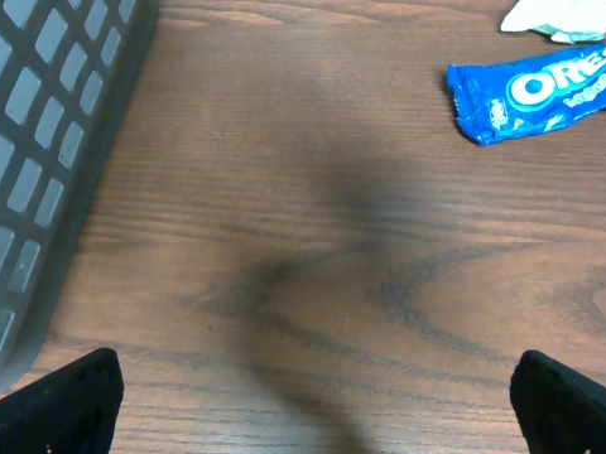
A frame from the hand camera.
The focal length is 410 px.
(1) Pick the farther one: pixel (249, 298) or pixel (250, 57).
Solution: Pixel (250, 57)
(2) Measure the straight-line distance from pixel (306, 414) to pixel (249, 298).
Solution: 75 mm
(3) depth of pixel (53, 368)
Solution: 249 mm
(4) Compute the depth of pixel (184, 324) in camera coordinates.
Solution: 252 mm
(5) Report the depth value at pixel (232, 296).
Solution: 255 mm
